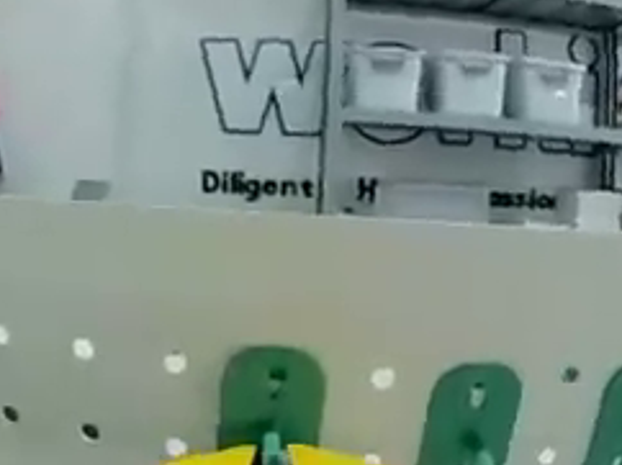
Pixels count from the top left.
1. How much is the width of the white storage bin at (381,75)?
265 mm
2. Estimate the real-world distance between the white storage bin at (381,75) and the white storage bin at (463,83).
315 mm
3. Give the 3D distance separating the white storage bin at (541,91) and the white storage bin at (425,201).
634 mm
